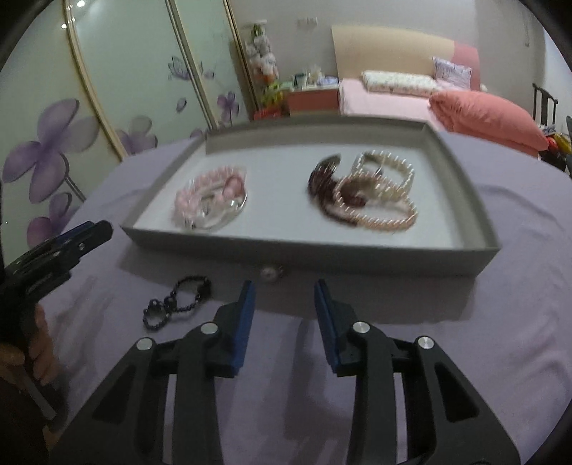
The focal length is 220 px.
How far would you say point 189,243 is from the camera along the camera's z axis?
0.509 ft

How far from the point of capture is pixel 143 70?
714mm

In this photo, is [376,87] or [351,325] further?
[376,87]

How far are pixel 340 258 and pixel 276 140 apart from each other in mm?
213

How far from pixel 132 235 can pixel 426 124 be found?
364mm

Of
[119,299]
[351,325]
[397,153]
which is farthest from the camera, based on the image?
[397,153]

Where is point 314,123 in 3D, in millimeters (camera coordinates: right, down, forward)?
(38, -143, 261)

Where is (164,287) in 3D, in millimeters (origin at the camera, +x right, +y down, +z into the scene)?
(-103, 46, 163)

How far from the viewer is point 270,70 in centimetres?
155.5

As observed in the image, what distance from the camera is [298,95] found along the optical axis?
157.7 cm

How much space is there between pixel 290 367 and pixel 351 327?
0.060 meters

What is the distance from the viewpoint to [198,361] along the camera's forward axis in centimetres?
5.8

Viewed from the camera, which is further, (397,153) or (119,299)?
(397,153)

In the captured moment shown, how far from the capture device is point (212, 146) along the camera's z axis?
1.011 feet

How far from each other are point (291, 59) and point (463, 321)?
2.217 metres

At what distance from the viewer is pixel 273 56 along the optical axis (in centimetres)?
149.5

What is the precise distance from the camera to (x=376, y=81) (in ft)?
4.062
